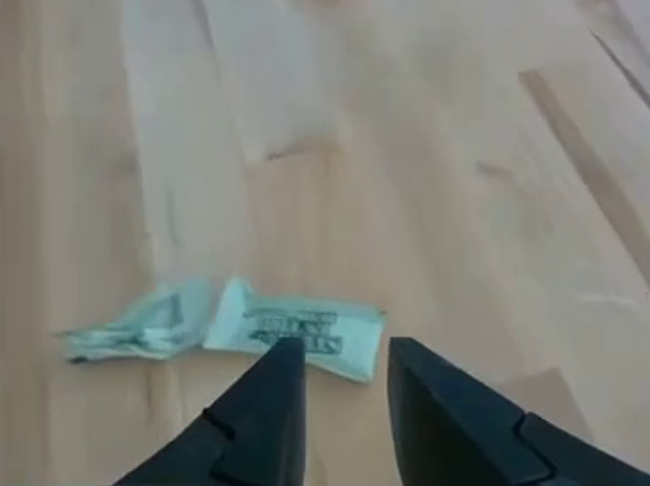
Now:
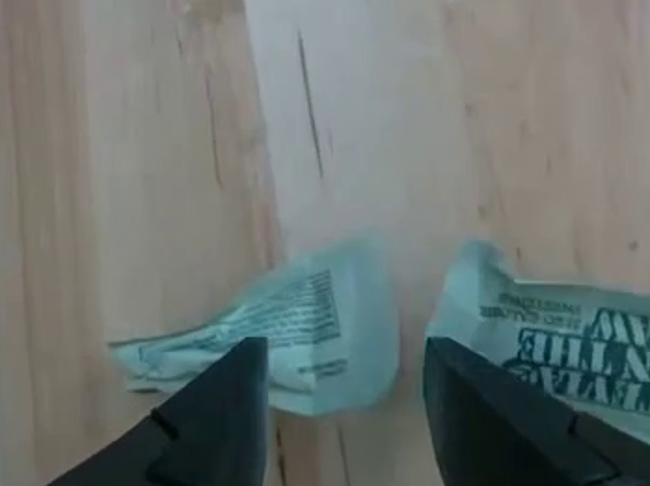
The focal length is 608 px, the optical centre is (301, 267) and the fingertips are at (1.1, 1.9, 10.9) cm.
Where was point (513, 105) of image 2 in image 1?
[275, 218]
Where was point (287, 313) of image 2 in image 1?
[156, 313]
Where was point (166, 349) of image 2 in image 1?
[91, 334]
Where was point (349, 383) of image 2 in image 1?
[185, 344]
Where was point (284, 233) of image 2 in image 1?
[156, 279]
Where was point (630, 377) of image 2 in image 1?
[307, 334]
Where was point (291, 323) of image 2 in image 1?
[158, 317]
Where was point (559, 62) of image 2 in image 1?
[298, 195]
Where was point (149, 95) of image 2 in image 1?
[85, 215]
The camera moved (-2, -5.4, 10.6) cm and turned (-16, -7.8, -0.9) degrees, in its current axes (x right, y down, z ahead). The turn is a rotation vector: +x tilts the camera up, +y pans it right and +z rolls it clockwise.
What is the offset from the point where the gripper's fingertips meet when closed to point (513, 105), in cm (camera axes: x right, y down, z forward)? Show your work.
In image 1: (275, 218)
Lens distortion: small
Corrected for the turn = (275, 218) rotated by (16, 7.8, 0.9) degrees = (362, 38)
Shift in x = 362 - 513 = -151 px
Pixels from centre = 362 - 301 = 61 px
Depth = (focal length * move right - pixels from centre * move ahead) / shift = (608 * (-2) - 61 * 10.6) / (-151) = (-1216 - 646.6) / (-151) = -1862.6 / (-151) = 12.3 cm
Right of the camera = (x - centre x) * depth / focal length = (513 - 301) * 12.3 / 608 = 4.3 cm
Down from the camera = (y - centre y) * depth / focal length = (105 - 267) * 12.3 / 608 = -3.3 cm
From the fingertips = (right, down, depth) - fingertips = (4.3, -3.3, 12.3) - (1.1, 1.9, 10.9) = (3.2, -5.2, 1.4) cm
Between the fingers? no
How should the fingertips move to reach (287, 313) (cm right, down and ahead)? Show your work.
In image 1: (156, 313)
Lens distortion: small
Corrected for the turn = (156, 313) rotated by (16, 7.8, 0.9) degrees = (241, 140)
Shift in y = 140 - 313 = -173 px
Pixels from centre = 140 - 267 = -127 px
Depth = (focal length * move down - pixels from centre * move ahead) / shift = (608 * (-5.4) - (-127) * 10.6) / (-173) = (-3283.2 - (-1346.2)) / (-173) = -1937 / (-173) = 11.2 cm
Right of the camera = (x - centre x) * depth / focal length = (287 - 301) * 11.2 / 608 = -0.3 cm
Down from the camera = (y - centre y) * depth / focal length = (313 - 267) * 11.2 / 608 = 0.8 cm
From the fingertips = (right, down, depth) - fingertips = (-0.3, 0.8, 11.2) - (1.1, 1.9, 10.9) = (-1.4, -1.1, 0.3) cm
Between the fingers? maybe
